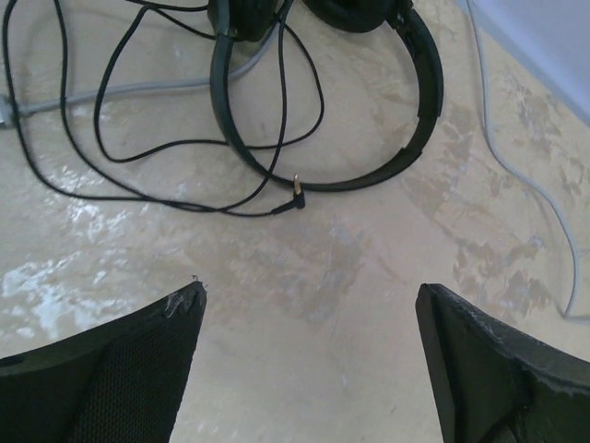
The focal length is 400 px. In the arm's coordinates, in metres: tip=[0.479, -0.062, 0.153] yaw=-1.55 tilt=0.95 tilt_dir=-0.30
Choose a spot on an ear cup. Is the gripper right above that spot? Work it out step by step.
Ear cup: pixel (359, 20)
Going straight down, the gripper lands at: (247, 271)
Offset right in the image ≈ 0.066 m
Offset up in the image ≈ 0.173 m
Image right, in the arm's axes = (cos(yaw), sin(yaw)) = (cos(-1.55), sin(-1.55)) = (0.021, -1.000)
Image up, in the arm's axes = (-sin(yaw), cos(yaw)) = (1.000, 0.021)
Move = offset right × image right + offset up × image up = 0.066 × (0.021, -1.000) + 0.173 × (1.000, 0.021) = (0.174, -0.062) m
New position = tip + move = (0.479, -0.062) + (0.174, -0.062) = (0.653, -0.124) m
Distance to move = √(0.174² + (-0.062)²) = 0.185 m
Lined up (within 0.02 m)? 0.185 ≥ 0.02, so no
